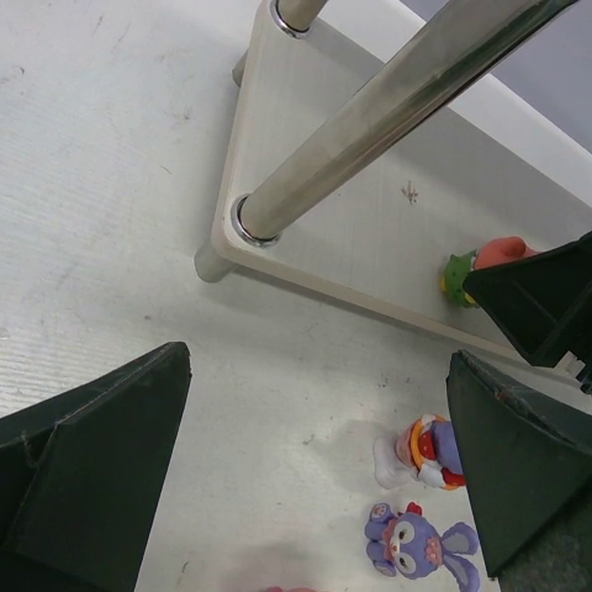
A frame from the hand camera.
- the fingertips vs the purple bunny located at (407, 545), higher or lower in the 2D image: Higher
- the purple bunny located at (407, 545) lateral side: Right
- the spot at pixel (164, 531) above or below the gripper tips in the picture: Below
